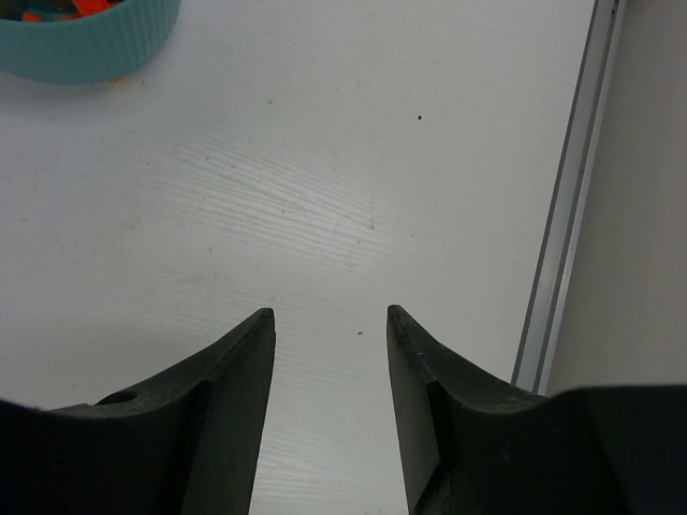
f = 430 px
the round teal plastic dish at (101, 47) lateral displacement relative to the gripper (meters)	left by 0.120
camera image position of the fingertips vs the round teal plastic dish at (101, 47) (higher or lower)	lower
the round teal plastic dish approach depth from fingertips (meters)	0.143
